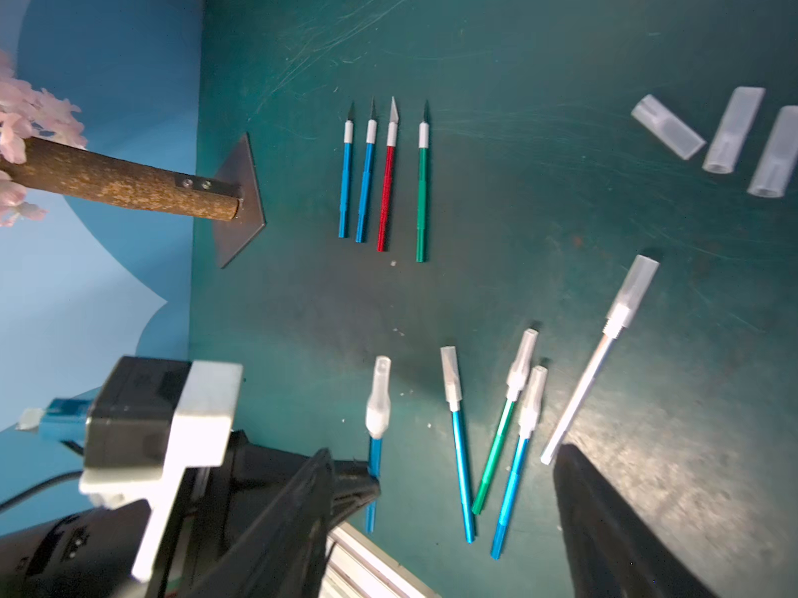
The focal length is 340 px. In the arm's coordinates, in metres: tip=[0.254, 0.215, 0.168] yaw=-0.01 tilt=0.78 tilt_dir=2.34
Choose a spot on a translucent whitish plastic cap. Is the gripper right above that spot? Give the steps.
Translucent whitish plastic cap: at (638, 279)
Going straight down, the gripper lands at: (575, 376)
Gap right in the image: about 0.037 m
Gap up in the image: about 0.058 m
Image right, in the arm's axes = (cos(yaw), sin(yaw)) = (cos(-0.01), sin(-0.01)) = (1.000, -0.010)
Image up, in the arm's axes = (-sin(yaw), cos(yaw)) = (0.010, 1.000)
Move = gap right * image right + gap up * image up = 0.037 * (1.000, -0.010) + 0.058 * (0.010, 1.000) = (0.038, 0.058) m
Goal = tip + move = (0.254, 0.215) + (0.038, 0.058) = (0.292, 0.273) m
Length of the move = sqrt(0.038^2 + 0.058^2) = 0.069 m
Lined up (within 0.02 m)? 0.069 >= 0.02, so no
